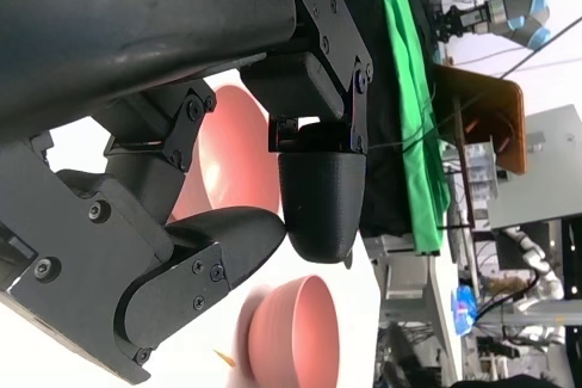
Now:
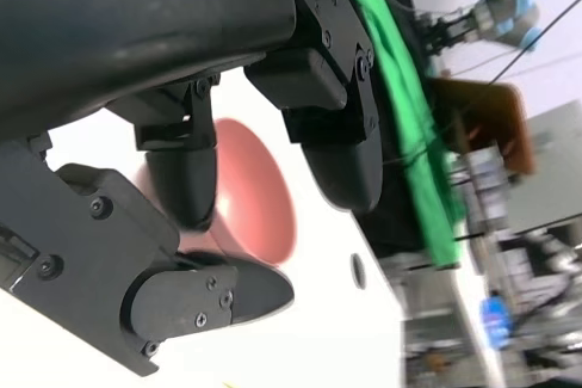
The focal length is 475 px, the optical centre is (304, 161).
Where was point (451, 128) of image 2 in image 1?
[451, 119]
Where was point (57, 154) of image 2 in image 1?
hidden
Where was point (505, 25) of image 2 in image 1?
[516, 21]
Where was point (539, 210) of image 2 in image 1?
[522, 209]
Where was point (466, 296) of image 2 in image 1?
[441, 283]
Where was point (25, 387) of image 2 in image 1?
[33, 342]
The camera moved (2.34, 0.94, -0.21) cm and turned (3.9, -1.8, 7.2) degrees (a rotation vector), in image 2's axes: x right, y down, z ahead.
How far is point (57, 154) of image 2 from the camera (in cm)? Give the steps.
Same point in image 1: hidden, so can't triangulate
Depth ≈ 27.7 cm
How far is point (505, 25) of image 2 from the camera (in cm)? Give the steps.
Same point in image 1: (516, 21)
Lens distortion: small
With the camera's turn undone = (516, 21) rotated by (-3.9, 1.8, -7.2) degrees = (513, 28)
Shift in x = 513 − 505 = 8 px, too small to triangulate
Depth ≈ 137.0 cm
